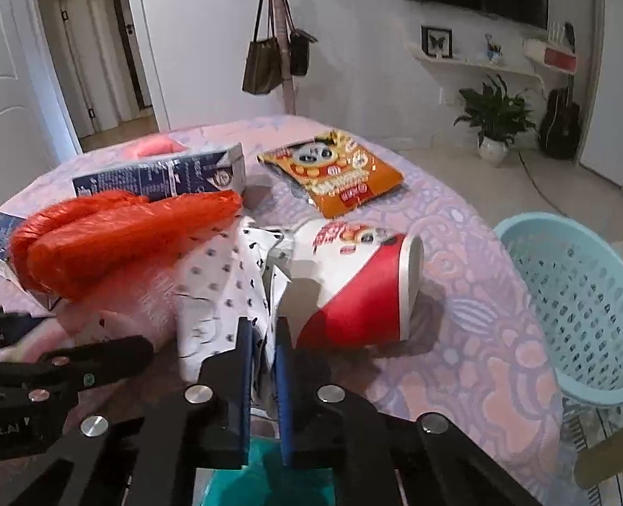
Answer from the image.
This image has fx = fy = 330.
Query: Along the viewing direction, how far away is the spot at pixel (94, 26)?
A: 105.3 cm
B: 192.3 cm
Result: B: 192.3 cm
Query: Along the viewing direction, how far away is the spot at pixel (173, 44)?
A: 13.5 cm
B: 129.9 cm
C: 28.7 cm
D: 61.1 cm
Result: B: 129.9 cm
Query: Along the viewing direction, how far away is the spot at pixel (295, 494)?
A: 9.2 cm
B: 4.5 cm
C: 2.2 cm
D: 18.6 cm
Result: A: 9.2 cm
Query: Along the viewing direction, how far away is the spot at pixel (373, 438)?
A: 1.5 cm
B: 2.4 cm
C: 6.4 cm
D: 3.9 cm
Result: C: 6.4 cm
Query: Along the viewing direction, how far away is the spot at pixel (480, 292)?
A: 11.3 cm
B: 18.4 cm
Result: B: 18.4 cm
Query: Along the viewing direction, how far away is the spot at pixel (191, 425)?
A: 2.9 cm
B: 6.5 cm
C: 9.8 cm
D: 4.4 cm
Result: B: 6.5 cm
